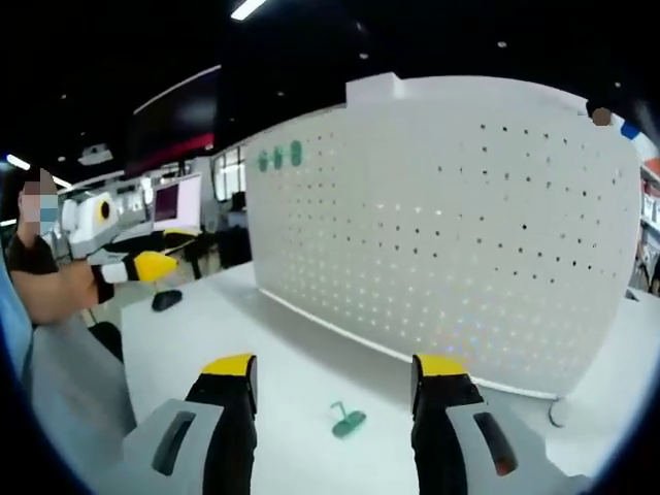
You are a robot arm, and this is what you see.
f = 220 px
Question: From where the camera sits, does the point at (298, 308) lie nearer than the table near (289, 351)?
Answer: No

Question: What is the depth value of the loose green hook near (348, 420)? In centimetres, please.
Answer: 20.4

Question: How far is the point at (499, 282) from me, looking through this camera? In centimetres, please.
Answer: 19.5

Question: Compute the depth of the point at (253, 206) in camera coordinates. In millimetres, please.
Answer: 465

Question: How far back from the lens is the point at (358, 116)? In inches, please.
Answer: 9.9

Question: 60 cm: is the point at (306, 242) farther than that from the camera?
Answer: No

